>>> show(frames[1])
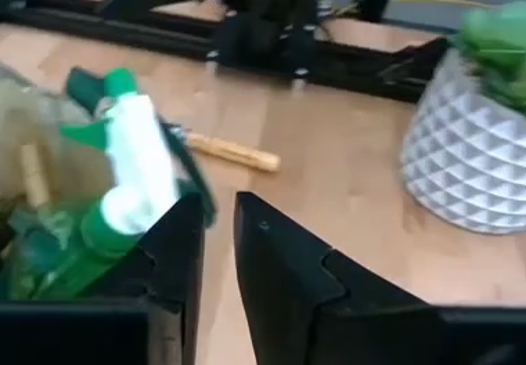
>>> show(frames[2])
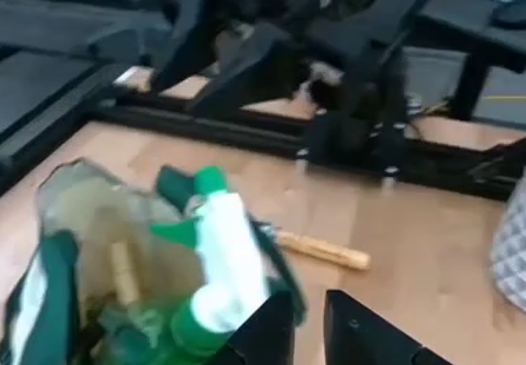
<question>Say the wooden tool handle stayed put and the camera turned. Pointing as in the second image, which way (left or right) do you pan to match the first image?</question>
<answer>right</answer>
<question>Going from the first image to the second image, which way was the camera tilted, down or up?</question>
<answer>up</answer>
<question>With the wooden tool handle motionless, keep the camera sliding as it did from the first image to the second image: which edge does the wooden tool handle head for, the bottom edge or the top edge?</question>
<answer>the bottom edge</answer>
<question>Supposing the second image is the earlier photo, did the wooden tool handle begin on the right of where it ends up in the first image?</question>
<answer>yes</answer>
